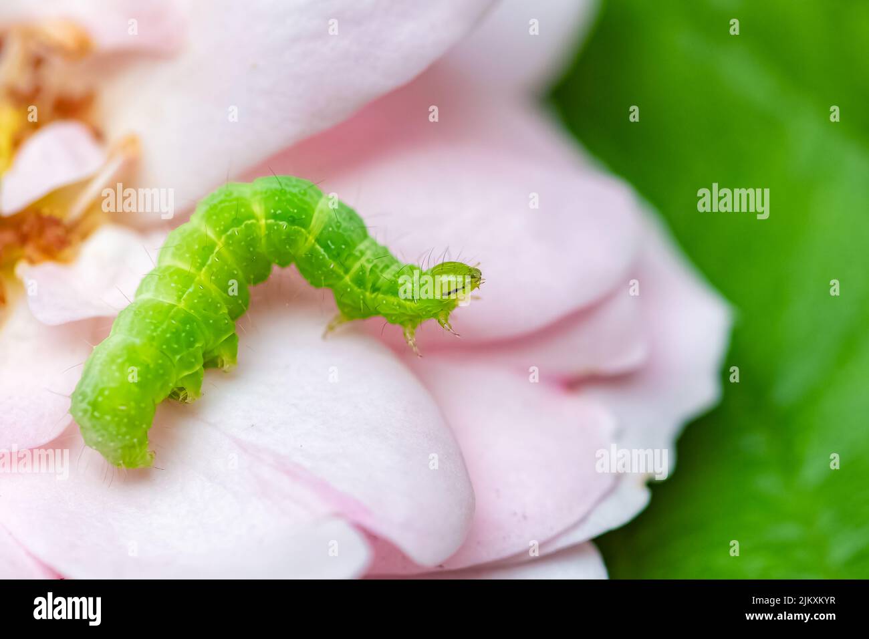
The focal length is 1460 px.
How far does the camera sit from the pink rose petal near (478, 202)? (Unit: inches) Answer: 3.0
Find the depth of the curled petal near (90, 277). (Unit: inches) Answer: 2.8
